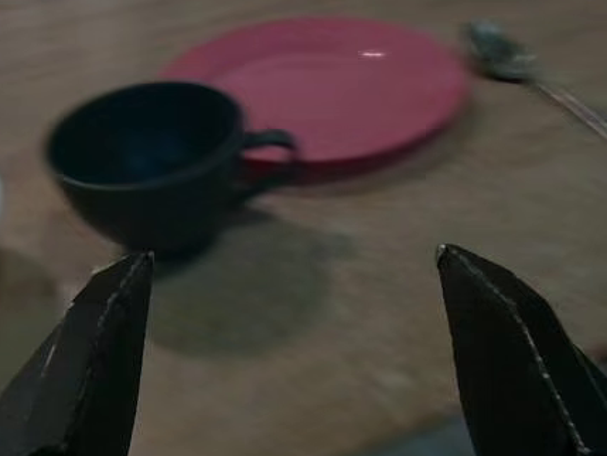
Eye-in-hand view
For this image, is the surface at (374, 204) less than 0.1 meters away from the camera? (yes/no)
No
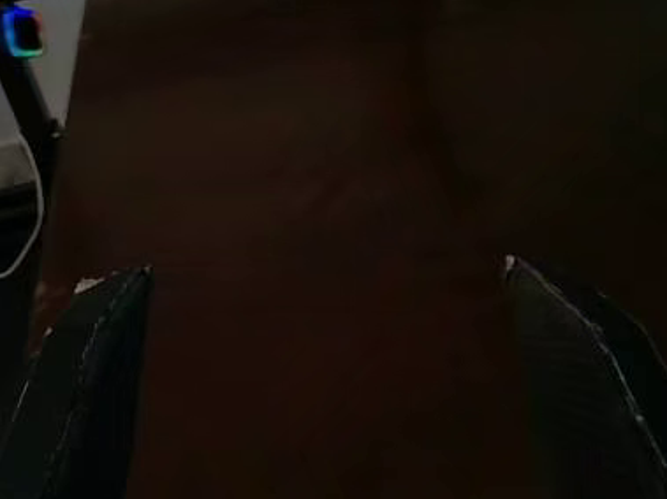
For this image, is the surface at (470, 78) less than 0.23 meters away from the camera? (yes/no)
No
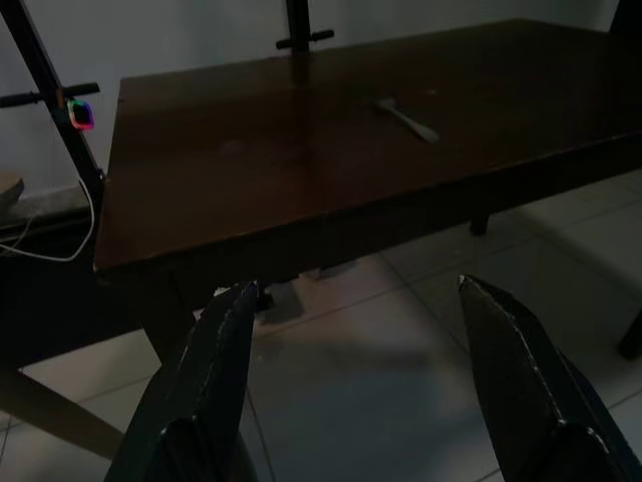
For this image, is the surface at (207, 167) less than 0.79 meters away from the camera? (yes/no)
Yes
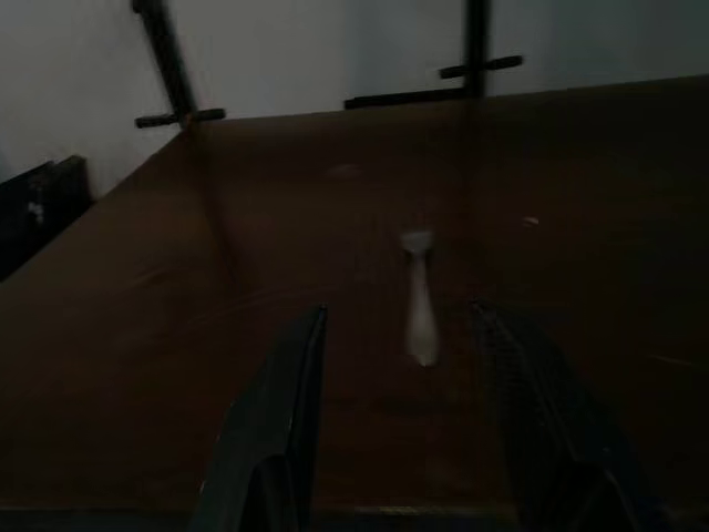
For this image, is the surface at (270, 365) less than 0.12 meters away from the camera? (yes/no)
Yes
